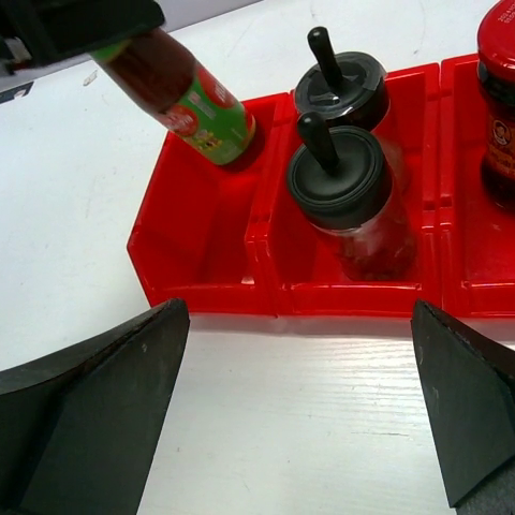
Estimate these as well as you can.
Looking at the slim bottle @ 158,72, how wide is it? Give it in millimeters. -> 47 mm
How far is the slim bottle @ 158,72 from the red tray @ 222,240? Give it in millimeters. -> 173 mm
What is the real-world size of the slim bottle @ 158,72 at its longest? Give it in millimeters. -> 110 mm
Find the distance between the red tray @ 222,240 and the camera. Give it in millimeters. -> 404 mm
